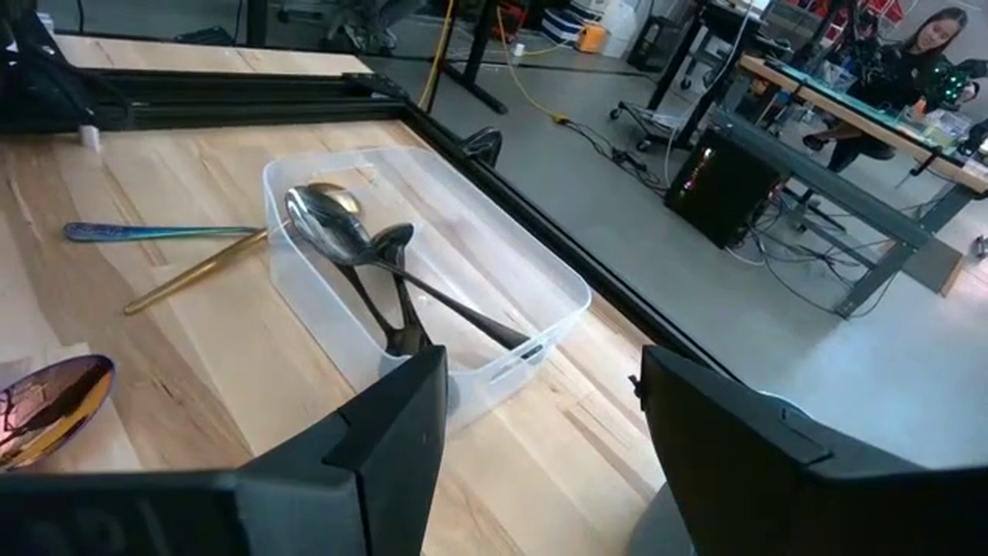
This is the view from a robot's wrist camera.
Suppose a fan blew on the iridescent utensil at (53,400) from the side that faces the centre of the picture. Which way would it get pushed, right or left? left
If the photo is trimmed a little at a time from the top, which of the iridescent utensil at (53,400) or the gold spoon at (196,271) gets cut off first? the gold spoon
Assuming identical actual sizes, which would cover more pixels: the iridescent utensil at (53,400) or the gold spoon at (196,271)? the iridescent utensil
For the gold spoon at (196,271) to stay on its side of the gripper but get farther away, must it move left or right in the camera's view? left
If a photographer sorted just the gold spoon at (196,271) and the iridescent utensil at (53,400) into near and far layers, would the gold spoon at (196,271) go in the background or the foreground? the background
